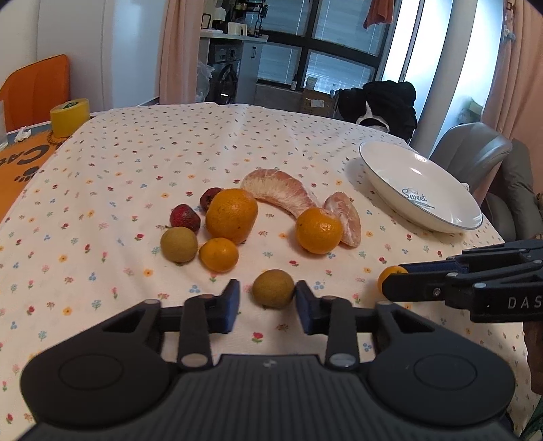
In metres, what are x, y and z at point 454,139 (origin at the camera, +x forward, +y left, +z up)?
(0.964, -0.937, 0.444)

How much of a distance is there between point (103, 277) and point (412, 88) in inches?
59.55

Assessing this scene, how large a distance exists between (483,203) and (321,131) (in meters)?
1.236

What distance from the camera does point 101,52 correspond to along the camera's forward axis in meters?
0.575

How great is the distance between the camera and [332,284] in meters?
0.184

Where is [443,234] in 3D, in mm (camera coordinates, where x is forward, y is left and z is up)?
(265, -220, -10)

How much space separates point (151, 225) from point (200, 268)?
6.3 cm

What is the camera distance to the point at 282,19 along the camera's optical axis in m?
2.040

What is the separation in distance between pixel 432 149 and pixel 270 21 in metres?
2.224

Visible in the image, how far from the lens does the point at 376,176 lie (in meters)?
0.262

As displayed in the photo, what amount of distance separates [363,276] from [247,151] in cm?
22.3

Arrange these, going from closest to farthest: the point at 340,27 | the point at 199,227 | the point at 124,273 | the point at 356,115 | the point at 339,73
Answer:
the point at 124,273, the point at 199,227, the point at 356,115, the point at 340,27, the point at 339,73

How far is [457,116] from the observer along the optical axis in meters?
0.996

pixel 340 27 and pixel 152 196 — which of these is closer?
pixel 152 196

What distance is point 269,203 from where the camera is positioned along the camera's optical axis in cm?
25.0

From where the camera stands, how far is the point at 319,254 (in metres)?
0.202

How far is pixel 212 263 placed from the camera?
17.1 cm

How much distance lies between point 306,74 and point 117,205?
280.3cm

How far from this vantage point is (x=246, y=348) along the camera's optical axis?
5.46 inches

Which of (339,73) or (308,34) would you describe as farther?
(339,73)

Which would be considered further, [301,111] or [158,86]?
[301,111]

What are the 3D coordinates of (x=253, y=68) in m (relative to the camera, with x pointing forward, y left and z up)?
(2.174, 0.162, 1.598)

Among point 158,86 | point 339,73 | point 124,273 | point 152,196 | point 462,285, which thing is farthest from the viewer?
point 339,73
